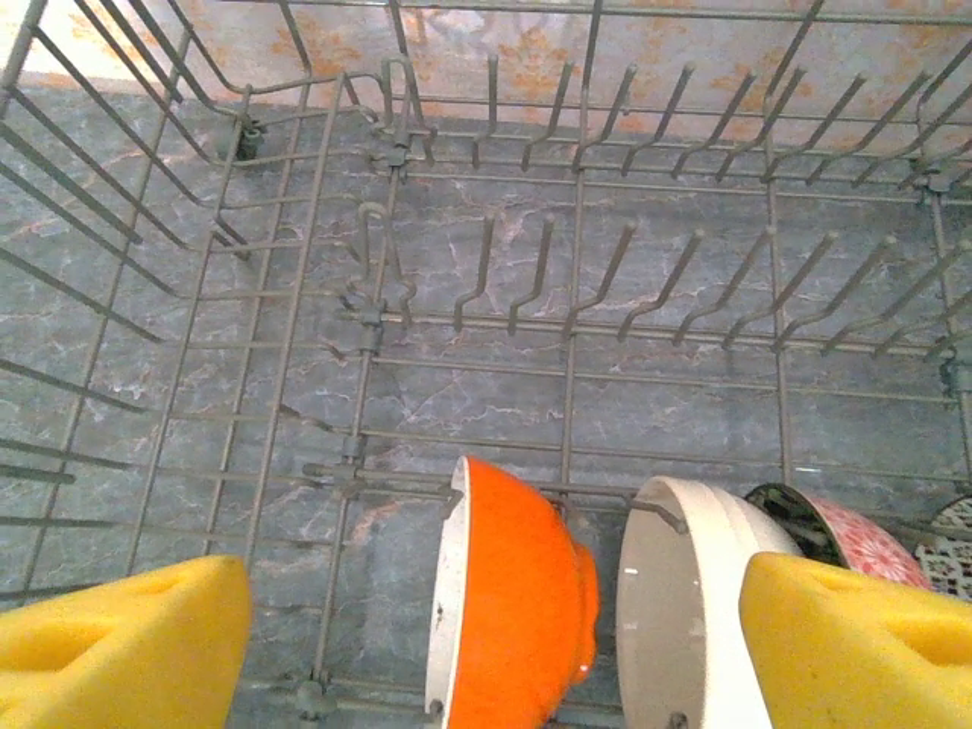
The distance from the gripper fingertips to the orange bowl @ [514, 606] is what?

Measured from the fingertips, the orange bowl @ [514, 606] is 11.2 cm away.

the depth at the white bowl @ [659, 611]?

The distance from the camera to the white bowl @ [659, 611] is 27.4 cm.

Tell me whether the white bowl @ [659, 611] is above or below the gripper axis in the wrist view, and how far.

The TCP, moving up or down in the tool frame to center on the white bowl @ [659, 611], needs to go 15.2 cm down.

Please say if the white bowl @ [659, 611] is on the left or right of the tool.

With the gripper as reference, the white bowl @ [659, 611] sits to the right.

